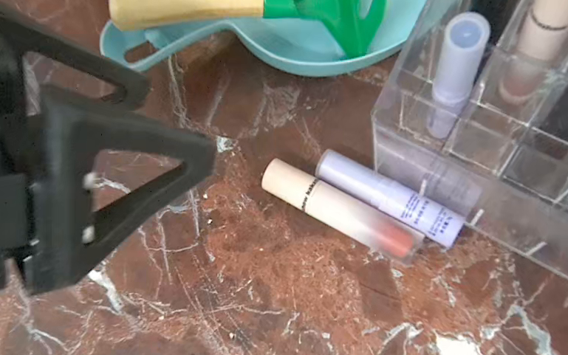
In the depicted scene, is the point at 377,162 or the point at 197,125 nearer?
the point at 377,162

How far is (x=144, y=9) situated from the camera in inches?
11.51

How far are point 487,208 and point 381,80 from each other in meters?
0.101

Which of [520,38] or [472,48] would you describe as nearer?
[472,48]

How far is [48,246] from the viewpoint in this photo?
161 millimetres

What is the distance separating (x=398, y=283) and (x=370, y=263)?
0.018m

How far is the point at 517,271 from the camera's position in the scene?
0.265 metres

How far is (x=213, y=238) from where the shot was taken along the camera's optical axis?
299 mm

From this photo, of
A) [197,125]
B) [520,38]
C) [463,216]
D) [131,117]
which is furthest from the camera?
[197,125]

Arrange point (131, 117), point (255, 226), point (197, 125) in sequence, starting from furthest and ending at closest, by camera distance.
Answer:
point (197, 125)
point (255, 226)
point (131, 117)

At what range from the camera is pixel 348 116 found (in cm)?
30.7

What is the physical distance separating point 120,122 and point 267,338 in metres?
0.156

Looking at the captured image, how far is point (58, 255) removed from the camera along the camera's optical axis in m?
0.164

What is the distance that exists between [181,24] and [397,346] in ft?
0.693

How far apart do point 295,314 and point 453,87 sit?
0.134 meters

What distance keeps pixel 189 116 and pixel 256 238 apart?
90 mm

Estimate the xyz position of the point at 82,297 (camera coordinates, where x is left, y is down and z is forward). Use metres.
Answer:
(0.130, 0.072, 0.303)

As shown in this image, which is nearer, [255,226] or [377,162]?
[377,162]

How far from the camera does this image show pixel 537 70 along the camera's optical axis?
249mm

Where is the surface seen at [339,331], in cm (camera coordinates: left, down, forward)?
(-2.9, 8.0, 27.0)

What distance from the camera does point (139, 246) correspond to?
0.306m

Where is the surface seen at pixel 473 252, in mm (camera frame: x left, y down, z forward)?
(-98, 38, 272)

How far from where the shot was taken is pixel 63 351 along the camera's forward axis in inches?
11.57
